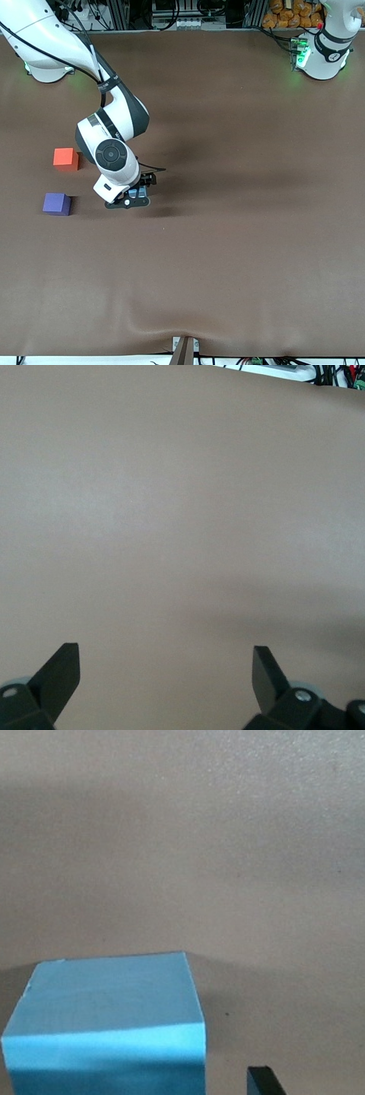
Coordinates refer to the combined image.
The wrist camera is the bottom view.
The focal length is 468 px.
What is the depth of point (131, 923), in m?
0.188
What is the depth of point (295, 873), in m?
0.183
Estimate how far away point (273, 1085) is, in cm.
13.4
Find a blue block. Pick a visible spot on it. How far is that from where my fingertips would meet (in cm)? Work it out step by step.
Where the fingertips would meet: pixel (111, 1077), depth ≈ 16.4 cm
Blue block: pixel (110, 1081), depth ≈ 13.4 cm
Forward = object depth − fingertip depth = 13.4 − 16.4 = -3.0 cm
Right of the fingertips ≈ 0.2 cm
Down from the fingertips ≈ -1.0 cm
Distance = √(forward² + right² + down²) = √((-3.0)² + 0.2² + (-1.0)²) = 3.2 cm
